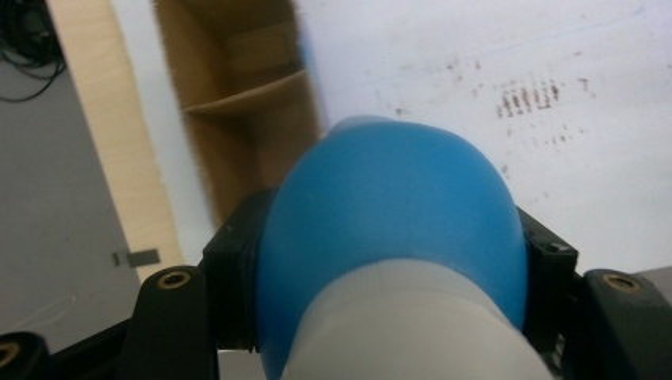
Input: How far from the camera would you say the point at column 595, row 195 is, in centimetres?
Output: 41.0 cm.
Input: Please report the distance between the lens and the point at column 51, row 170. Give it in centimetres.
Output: 114.8 cm.
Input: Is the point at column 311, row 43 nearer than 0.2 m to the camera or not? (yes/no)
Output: No.
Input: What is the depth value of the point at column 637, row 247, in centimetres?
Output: 41.8 cm.
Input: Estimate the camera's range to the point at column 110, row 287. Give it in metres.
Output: 1.195 m.
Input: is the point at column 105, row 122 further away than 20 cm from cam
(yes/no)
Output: Yes.
